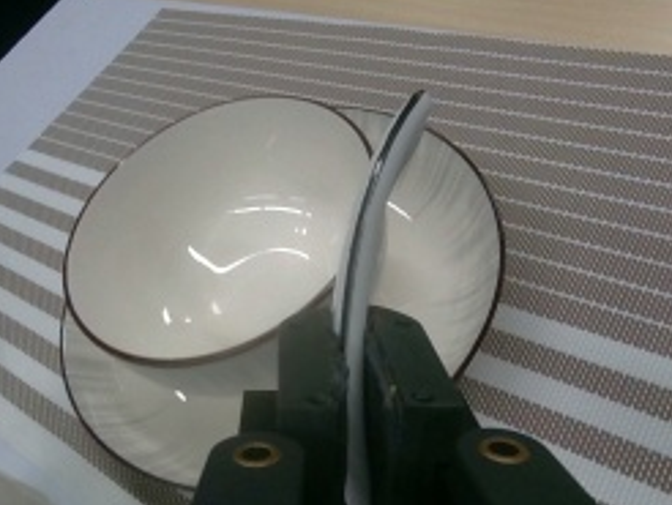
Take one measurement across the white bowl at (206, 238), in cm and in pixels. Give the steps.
True span ≈ 11.3 cm
Opposite edges: (82, 327), (356, 134)
Span in the image = √((356 − 82)² + (327 − 134)²) = 335 px
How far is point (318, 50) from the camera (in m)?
0.359
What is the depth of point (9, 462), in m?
0.263
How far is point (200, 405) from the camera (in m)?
0.239
